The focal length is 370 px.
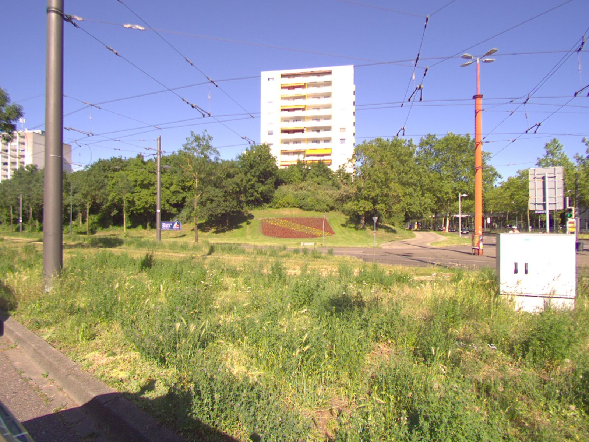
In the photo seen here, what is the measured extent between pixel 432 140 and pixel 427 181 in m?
9.52

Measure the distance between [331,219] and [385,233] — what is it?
7.46 meters

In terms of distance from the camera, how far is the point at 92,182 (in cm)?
3644

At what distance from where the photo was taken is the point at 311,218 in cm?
5117

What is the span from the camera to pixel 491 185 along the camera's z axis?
7215cm

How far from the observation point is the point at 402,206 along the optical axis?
46.4 m

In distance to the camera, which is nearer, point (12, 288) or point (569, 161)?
point (12, 288)

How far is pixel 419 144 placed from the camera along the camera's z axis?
74294 mm

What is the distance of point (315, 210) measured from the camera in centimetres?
5321

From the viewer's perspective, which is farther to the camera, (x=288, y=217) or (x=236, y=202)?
(x=288, y=217)

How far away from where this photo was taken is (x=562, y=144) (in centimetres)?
5506

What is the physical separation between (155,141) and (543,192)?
30.9 meters

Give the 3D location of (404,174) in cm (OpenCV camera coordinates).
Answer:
(2163, -882, 7304)

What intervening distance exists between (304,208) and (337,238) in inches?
443

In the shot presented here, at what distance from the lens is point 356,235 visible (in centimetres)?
4593

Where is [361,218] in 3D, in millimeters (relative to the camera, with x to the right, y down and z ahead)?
(8714, -242, 48467)

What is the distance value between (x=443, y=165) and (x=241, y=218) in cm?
4275

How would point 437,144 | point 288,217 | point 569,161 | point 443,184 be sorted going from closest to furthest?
point 288,217 → point 569,161 → point 443,184 → point 437,144

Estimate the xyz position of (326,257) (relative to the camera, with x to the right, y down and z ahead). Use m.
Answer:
(1.52, 1.71, 17.67)

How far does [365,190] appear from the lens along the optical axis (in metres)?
47.5

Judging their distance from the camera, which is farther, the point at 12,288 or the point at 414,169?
the point at 414,169

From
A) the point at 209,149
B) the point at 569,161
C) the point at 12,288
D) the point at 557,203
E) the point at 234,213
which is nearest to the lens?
the point at 12,288

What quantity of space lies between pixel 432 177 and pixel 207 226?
45.0 metres
